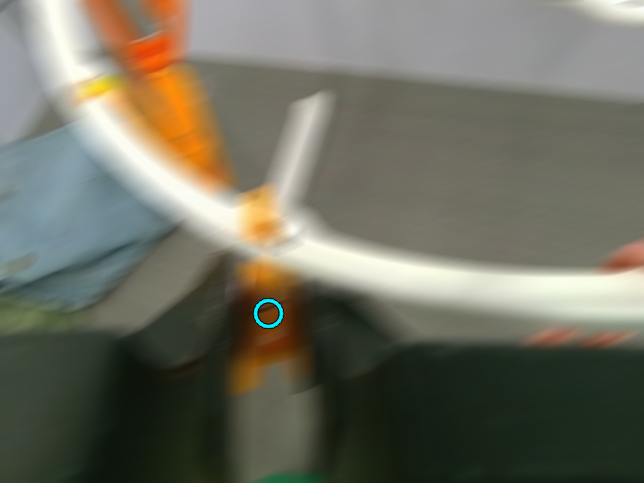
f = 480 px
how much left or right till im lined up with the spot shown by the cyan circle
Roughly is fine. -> left 2 mm
